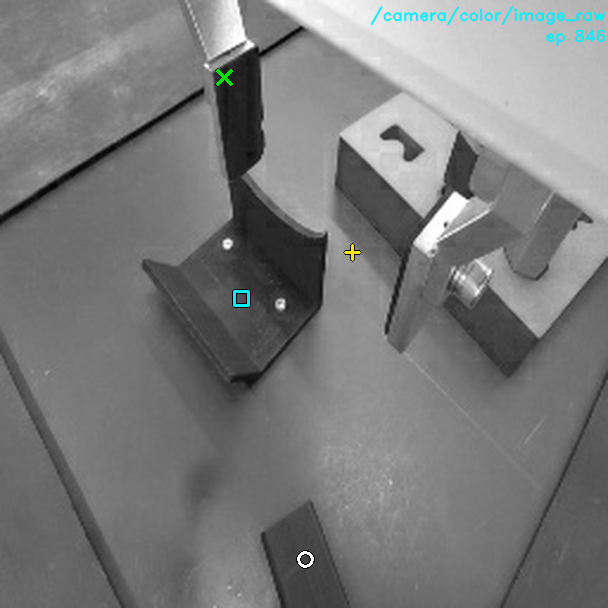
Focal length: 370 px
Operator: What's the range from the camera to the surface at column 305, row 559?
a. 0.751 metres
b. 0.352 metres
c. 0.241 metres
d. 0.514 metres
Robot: c
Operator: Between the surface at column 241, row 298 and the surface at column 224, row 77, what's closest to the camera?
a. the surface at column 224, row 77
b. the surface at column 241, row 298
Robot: a
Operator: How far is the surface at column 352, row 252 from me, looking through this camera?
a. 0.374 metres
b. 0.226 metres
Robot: a
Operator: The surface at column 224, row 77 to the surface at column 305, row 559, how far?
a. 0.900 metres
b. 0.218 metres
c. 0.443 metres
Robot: b
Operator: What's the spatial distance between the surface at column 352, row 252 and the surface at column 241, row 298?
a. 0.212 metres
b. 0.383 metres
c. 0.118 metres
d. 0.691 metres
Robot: c
